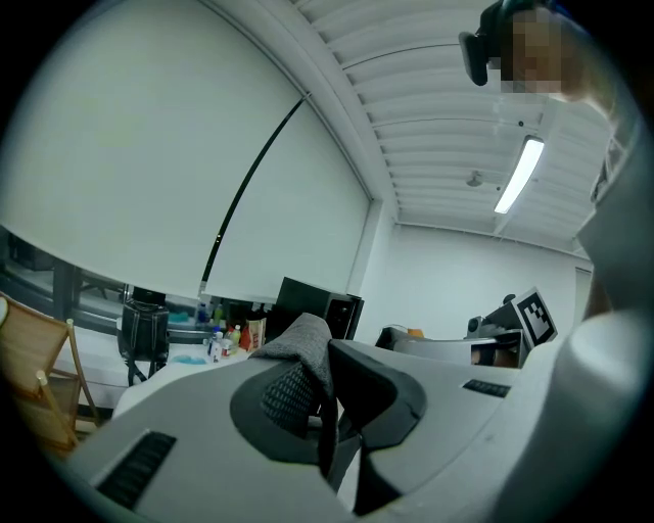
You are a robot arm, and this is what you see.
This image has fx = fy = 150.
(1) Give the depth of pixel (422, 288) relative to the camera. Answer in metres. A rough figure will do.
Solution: 2.6
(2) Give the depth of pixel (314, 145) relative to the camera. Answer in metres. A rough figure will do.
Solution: 1.2
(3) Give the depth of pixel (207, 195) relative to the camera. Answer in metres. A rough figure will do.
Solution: 0.7
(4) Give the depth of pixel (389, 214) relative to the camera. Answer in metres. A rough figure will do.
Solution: 2.7
